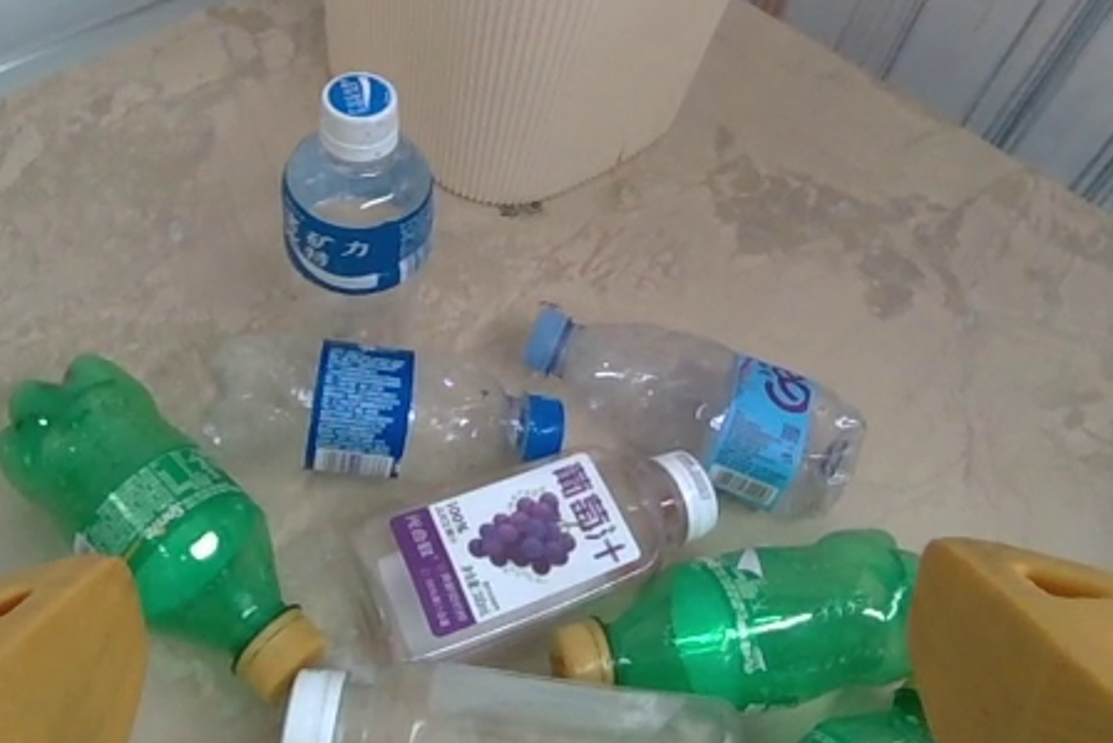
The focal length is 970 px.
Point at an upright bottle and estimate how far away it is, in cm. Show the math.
Pixel: (354, 195)
Edges: (284, 206), (433, 206)
Span in pixels = 433 - 284 = 149 px
Physical span ≈ 6.2 cm
Depth = focal length × physical span / span in pixels = 970 × 6.2 / 149 = 40.4 cm
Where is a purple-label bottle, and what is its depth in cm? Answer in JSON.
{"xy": [535, 540], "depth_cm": 39.5}
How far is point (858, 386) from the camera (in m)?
0.529
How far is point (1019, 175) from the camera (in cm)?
68.1
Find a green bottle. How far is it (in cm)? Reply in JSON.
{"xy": [152, 503], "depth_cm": 36.0}
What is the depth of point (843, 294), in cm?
57.5
